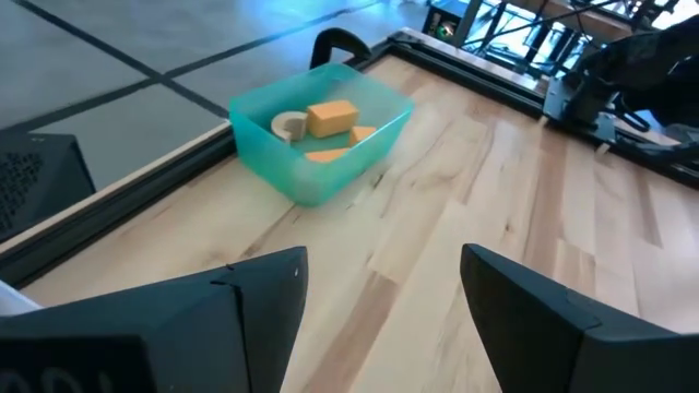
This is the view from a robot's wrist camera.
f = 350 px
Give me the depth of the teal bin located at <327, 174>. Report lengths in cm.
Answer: 32.1
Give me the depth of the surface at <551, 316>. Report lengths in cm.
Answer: 6.5
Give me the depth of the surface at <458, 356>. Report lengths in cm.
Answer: 28.2
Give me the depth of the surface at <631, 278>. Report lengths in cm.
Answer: 39.2
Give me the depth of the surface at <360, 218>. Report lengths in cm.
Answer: 36.4
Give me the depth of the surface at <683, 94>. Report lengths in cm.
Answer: 177.8
